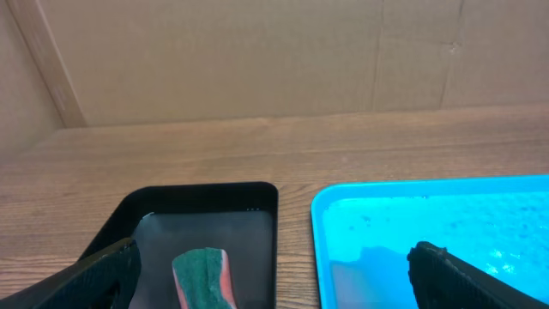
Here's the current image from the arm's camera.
(1) From the camera, how far is the turquoise tray at pixel (429, 214)?
Solution: It's roughly 0.328 metres from the lens.
(2) Would you say the sponge at pixel (204, 275) sits under 0.5 metres away from the camera?
Solution: Yes
(3) distance from the spot at (429, 142) to the turquoise tray at pixel (429, 214)?
Solution: It comes to 0.194 metres.
(4) How big is the depth gap between the spot at (429, 142) and the spot at (340, 252)?
Solution: Roughly 0.186 metres farther from the camera.
(5) What distance is the spot at (298, 236) from the camera at?
Solution: Maybe 0.318 metres.
(6) The spot at (121, 65) nearer to the lens than the spot at (202, 192)?
Solution: No
(7) Let me know whether the spot at (191, 240) is farther from the camera than 0.2 metres.
Solution: Yes
